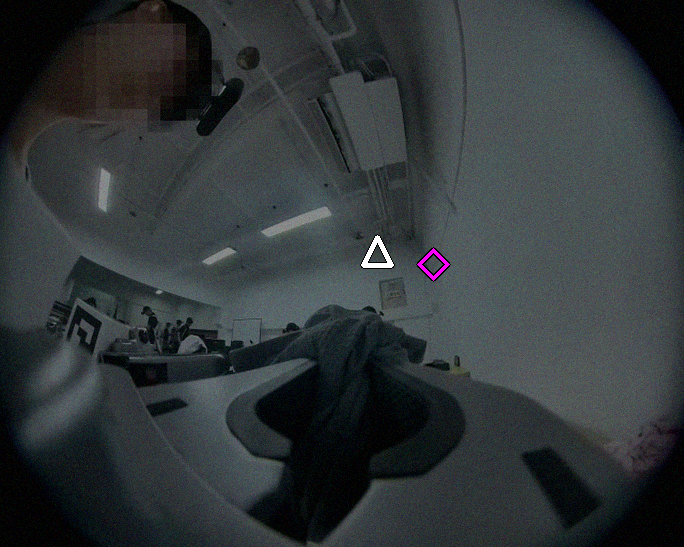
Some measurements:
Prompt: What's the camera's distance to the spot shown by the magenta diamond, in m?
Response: 2.28

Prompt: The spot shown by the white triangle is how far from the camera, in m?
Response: 3.26

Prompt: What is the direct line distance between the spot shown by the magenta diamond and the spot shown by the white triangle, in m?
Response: 1.23

